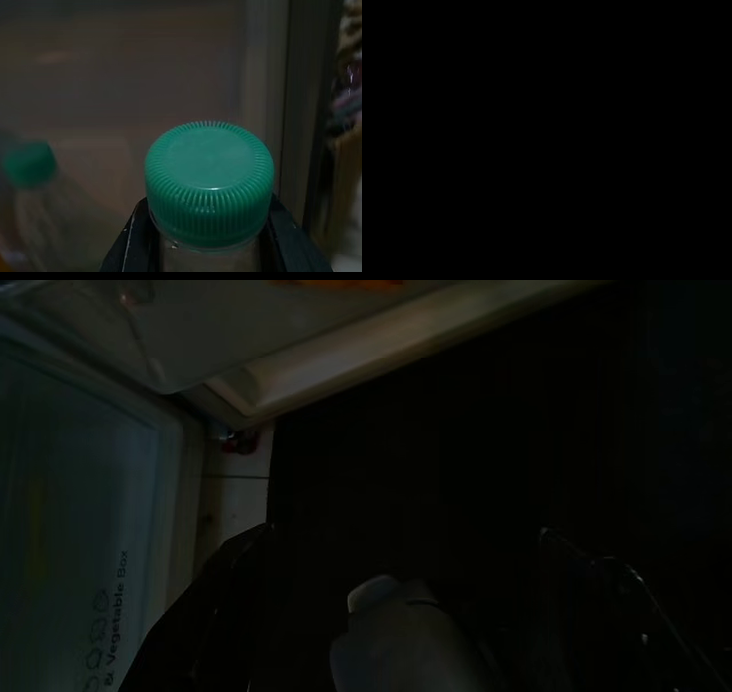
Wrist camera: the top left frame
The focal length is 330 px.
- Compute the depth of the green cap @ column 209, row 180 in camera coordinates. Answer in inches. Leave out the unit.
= 2.7
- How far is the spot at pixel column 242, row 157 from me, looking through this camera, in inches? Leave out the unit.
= 3.0
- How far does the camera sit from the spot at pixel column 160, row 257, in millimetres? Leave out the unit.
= 81
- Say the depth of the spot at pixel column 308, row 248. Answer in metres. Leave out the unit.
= 0.074
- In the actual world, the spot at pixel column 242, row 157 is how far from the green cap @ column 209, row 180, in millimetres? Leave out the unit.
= 11
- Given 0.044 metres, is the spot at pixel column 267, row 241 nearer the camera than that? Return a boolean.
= False
